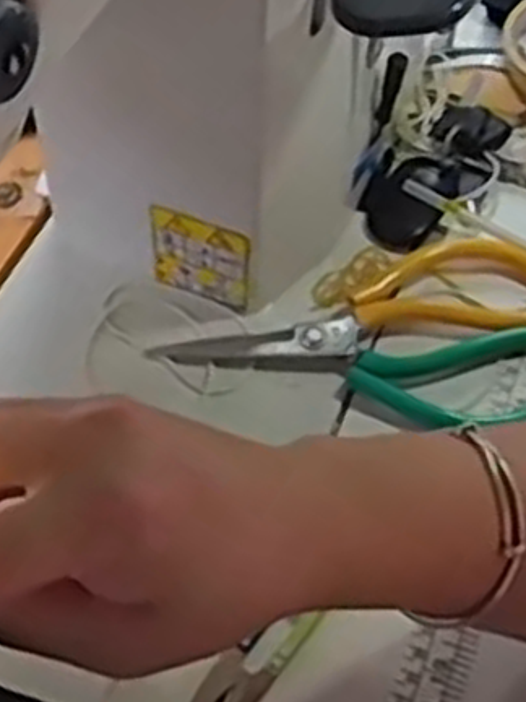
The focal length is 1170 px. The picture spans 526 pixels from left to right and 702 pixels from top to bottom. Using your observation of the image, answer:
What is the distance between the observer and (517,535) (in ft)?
1.223

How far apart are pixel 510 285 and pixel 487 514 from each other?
8.62 inches

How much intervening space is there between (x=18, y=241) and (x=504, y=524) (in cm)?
31.0

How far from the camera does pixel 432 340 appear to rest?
1.826 feet

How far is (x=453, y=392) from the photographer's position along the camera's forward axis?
1.780 ft

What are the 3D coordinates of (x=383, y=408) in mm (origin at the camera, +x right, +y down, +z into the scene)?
(55, 26, 538)

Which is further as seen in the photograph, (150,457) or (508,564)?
(508,564)

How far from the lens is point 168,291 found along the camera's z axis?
56.6 cm

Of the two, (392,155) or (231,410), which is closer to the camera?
(231,410)

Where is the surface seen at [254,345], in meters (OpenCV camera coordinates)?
(-0.004, -0.003, 0.551)

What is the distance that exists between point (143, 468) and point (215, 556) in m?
0.031

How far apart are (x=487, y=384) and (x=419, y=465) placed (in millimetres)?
172

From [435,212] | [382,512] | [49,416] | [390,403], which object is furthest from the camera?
[435,212]

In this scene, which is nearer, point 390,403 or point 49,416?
point 49,416

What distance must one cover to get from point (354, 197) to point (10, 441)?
0.319m

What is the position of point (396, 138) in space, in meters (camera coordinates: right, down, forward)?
(0.071, -0.113, 0.613)

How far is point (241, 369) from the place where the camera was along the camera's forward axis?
0.547 m

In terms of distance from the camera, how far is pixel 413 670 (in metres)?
0.471

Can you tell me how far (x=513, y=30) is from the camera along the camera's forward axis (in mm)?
651

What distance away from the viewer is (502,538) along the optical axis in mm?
373

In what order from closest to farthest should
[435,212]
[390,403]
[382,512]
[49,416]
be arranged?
[49,416] → [382,512] → [390,403] → [435,212]

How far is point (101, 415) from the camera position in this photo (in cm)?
31.3

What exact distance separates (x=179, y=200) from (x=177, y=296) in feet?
0.192
